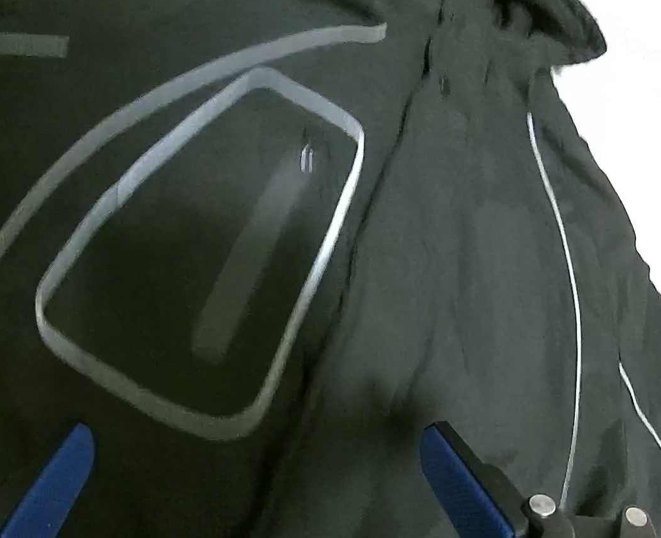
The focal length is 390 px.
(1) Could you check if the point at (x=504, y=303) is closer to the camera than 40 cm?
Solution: Yes
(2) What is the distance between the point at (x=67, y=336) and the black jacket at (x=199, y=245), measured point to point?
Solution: 7.3 cm
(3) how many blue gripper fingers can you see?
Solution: two
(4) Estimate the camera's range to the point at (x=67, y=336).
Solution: 14.0 cm
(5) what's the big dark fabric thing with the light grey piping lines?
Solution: a black jacket
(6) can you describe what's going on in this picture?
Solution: a dark garment with pale grey trim fills most of the view, with a bit of white background showing at the upper right. two blue gripper fingers poke in from the bottom edge, and they don't seem to be holding anything.
